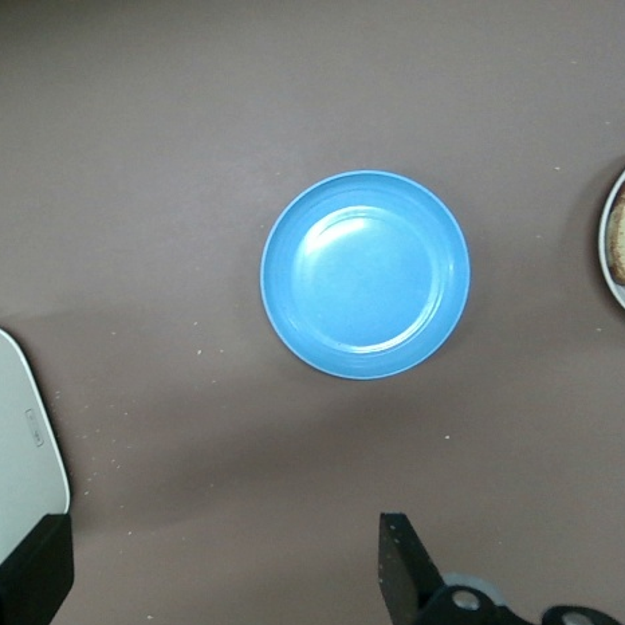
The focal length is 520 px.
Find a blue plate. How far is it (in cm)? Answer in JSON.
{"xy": [368, 267], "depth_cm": 50.8}
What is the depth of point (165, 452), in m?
0.548
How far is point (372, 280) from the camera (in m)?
0.510
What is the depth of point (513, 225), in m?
0.507
